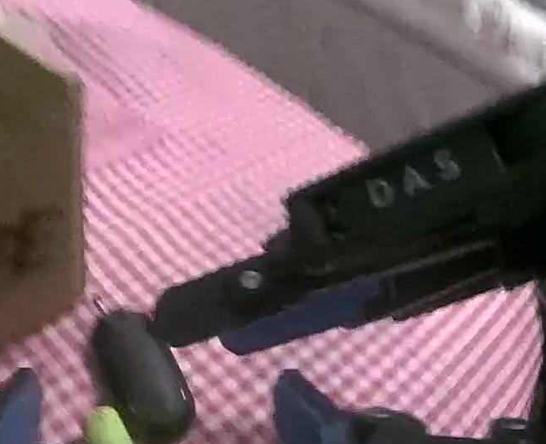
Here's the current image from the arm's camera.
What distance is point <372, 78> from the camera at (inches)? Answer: 27.5 in.
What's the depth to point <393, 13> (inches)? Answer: 25.0 in.
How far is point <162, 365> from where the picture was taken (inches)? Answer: 9.7 in.
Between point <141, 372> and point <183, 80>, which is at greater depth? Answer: Point <183, 80>.
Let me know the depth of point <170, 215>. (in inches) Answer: 13.0 in.
